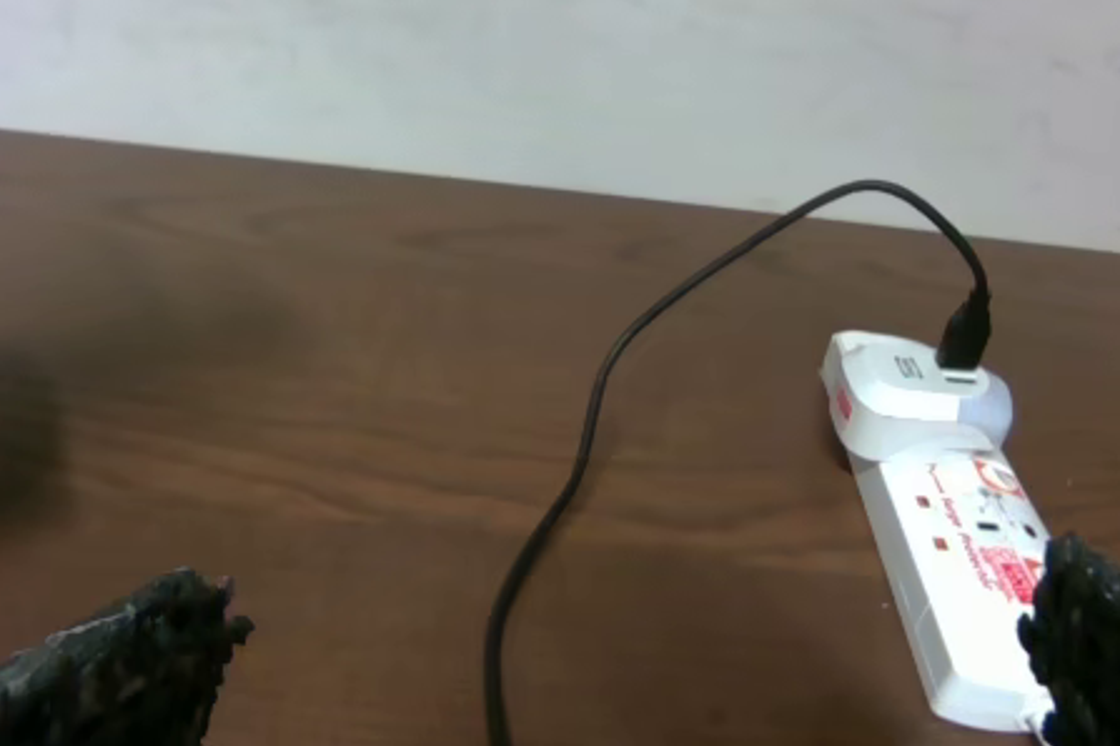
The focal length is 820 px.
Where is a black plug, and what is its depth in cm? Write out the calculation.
Position in the image: (965, 336)
Opposite edges: (952, 370), (985, 288)
Size in pixels = √((985 − 952)² + (370 − 288)²) = 88 px
True size ≈ 4.0 cm
Distance = focal length × true size / size in pixels = 820 × 4.0 / 88 = 37.3 cm
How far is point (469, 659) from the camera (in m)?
0.269
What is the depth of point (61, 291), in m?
0.433
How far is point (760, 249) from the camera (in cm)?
55.4
